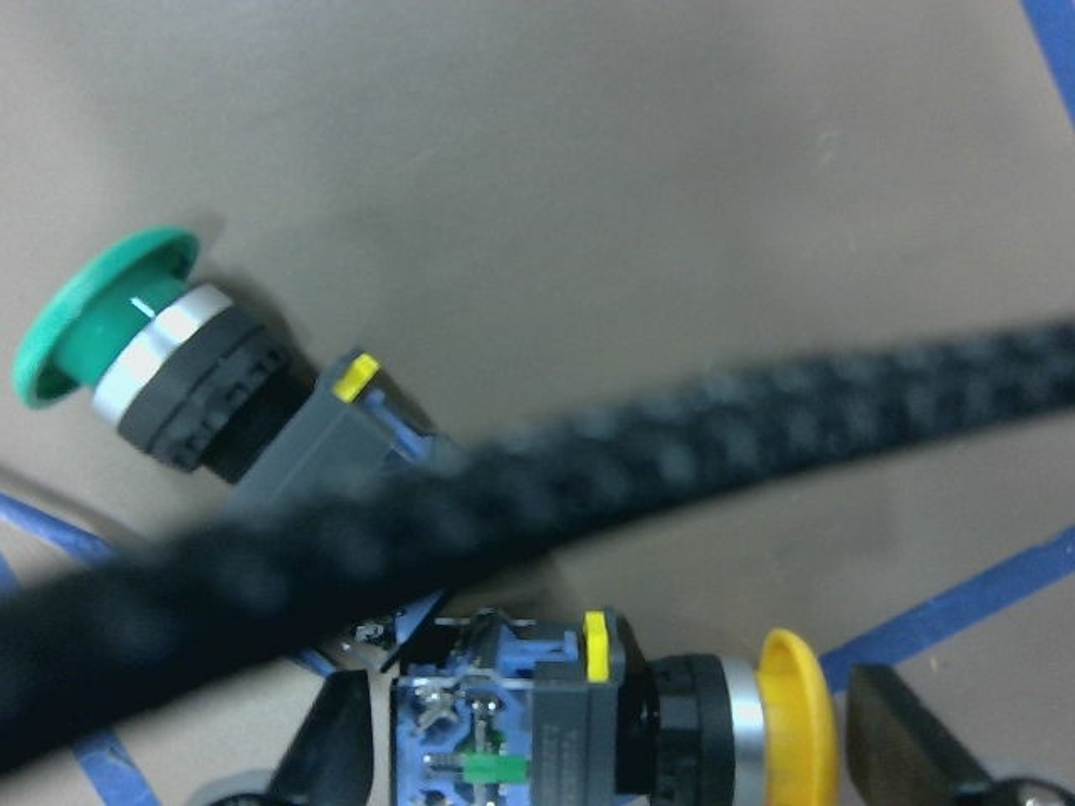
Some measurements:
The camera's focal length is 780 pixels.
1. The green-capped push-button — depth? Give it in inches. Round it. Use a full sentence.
From the lens, the green-capped push-button is about 5 inches away.
